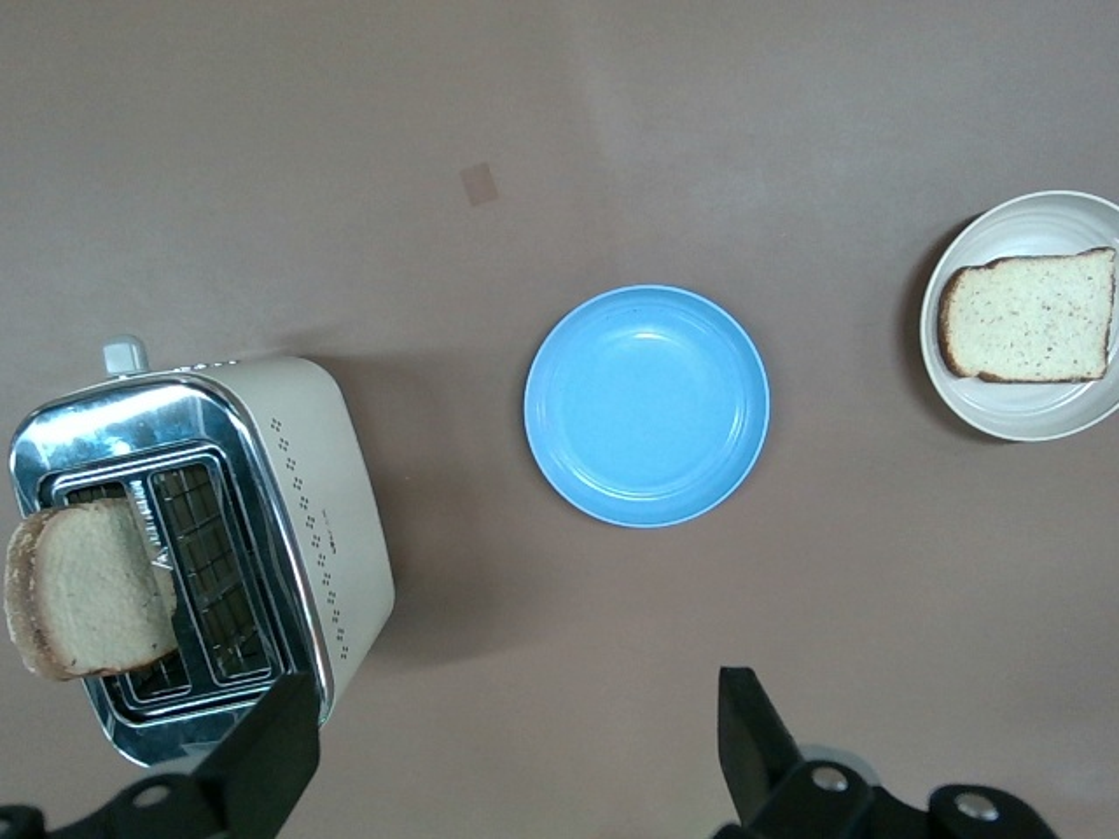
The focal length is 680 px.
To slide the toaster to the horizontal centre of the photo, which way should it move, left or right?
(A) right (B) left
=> (A)
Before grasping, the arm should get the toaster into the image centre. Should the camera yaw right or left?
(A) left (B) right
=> (A)
